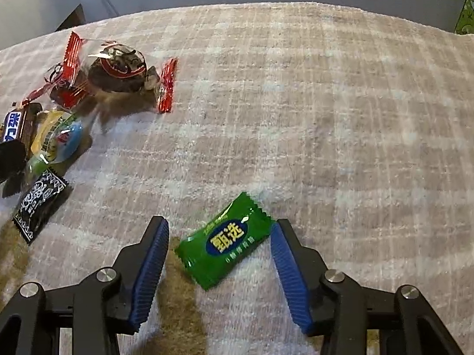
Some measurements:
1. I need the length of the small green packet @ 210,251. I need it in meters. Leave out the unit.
0.045
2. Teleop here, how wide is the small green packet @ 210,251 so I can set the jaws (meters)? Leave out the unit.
0.022
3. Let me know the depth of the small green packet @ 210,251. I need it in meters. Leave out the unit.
0.116
